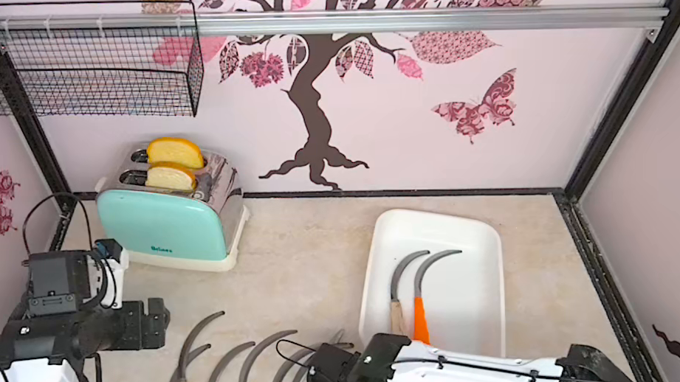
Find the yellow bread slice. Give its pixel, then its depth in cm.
(194, 159), 103.5 cm
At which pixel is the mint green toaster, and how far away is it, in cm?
(200, 228), 101.1 cm
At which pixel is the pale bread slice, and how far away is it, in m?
(163, 178), 0.999 m
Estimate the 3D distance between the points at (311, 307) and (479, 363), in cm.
52.4
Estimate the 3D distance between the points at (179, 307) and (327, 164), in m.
0.470
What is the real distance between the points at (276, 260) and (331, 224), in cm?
15.7
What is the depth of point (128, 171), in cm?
102.8
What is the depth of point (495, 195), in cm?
123.5
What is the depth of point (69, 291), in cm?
59.7
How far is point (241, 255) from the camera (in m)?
1.117
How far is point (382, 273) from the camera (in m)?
1.100
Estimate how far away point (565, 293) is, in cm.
107.1
